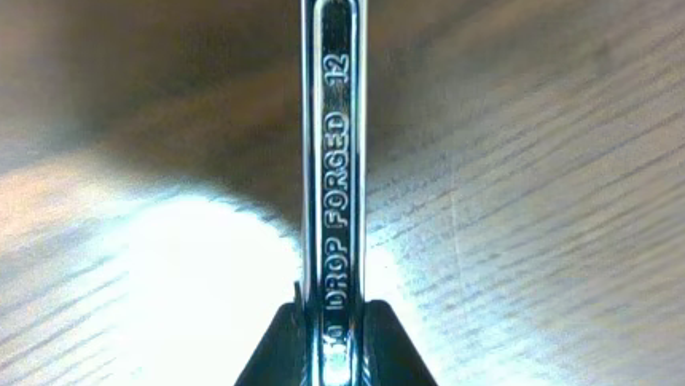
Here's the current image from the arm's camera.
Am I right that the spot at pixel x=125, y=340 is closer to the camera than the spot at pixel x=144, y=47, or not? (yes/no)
no

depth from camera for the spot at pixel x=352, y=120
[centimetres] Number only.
8.0

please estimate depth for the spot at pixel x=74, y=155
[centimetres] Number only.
10.0

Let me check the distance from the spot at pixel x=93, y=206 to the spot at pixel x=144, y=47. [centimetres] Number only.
3.6

